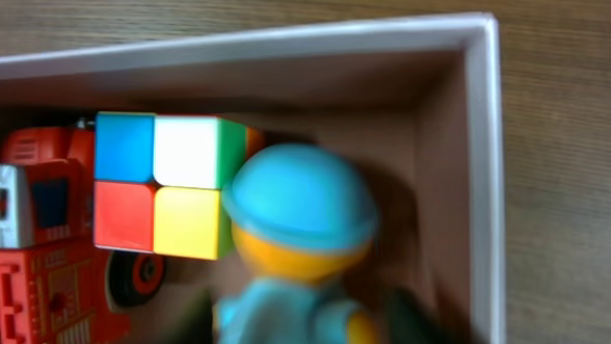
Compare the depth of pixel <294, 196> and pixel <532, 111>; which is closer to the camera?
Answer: pixel <294, 196>
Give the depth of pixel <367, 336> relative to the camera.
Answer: roughly 81 mm
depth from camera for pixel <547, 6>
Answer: roughly 142 mm
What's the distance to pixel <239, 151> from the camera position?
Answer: roughly 125 mm
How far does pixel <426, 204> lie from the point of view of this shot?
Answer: roughly 139 mm
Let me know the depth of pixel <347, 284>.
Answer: roughly 158 mm
